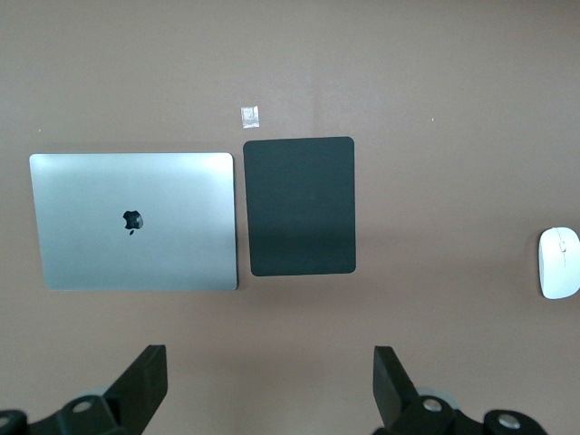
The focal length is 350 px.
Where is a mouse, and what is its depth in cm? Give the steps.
Position in the image: (558, 263)
Edges: (558, 227), (558, 298)
Size in the image = 298 - 227 = 71 px
Actual size ≈ 10.9 cm
Depth = focal length × actual size / size in the image = 350 × 10.9 / 71 = 53.7 cm
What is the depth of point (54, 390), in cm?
58.4
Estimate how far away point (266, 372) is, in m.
0.574
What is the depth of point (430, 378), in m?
0.572
